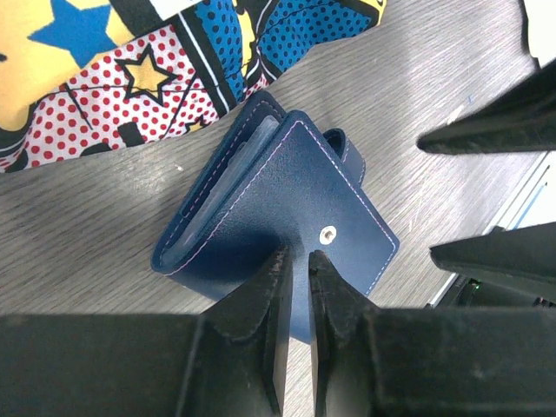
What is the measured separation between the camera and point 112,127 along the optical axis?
0.112 m

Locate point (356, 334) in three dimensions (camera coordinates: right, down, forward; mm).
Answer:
(8, 13, 39)

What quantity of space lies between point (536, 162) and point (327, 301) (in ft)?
1.687

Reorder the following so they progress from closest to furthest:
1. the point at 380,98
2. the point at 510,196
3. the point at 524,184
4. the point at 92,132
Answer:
the point at 92,132 < the point at 380,98 < the point at 510,196 < the point at 524,184

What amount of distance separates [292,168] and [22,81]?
80 millimetres

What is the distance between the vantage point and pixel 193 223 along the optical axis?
0.128m

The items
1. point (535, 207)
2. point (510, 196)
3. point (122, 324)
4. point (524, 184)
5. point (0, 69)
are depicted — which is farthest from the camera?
point (535, 207)

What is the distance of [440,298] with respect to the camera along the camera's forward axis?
0.336 metres

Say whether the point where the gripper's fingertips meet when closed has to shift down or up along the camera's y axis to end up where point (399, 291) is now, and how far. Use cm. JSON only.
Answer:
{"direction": "down", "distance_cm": 4.3}

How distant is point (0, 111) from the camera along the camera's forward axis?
0.077m

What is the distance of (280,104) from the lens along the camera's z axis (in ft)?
0.514

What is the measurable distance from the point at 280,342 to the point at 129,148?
0.074 metres

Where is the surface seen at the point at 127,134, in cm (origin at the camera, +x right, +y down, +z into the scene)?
(-4.5, -2.2, 11.5)

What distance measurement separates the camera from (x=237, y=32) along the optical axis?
0.113 m

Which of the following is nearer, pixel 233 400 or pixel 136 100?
pixel 233 400

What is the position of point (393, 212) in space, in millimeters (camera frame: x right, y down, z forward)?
(76, 3, 242)

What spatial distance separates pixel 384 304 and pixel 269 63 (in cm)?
18.9

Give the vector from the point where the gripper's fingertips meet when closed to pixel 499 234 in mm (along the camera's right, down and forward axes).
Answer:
(91, -7, 11)

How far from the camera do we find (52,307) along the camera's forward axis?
0.115 m

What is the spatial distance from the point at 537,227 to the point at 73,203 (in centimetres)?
17.8

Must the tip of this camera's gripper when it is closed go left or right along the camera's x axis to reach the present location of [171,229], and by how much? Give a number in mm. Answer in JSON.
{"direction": "left", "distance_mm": 44}

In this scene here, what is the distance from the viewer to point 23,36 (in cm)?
6.8

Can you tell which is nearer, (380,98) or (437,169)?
(380,98)

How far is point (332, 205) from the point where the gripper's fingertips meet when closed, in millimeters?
25

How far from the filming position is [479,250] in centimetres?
15.4

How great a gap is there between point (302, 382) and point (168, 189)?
14.6 cm

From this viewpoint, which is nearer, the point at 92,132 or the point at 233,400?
the point at 233,400
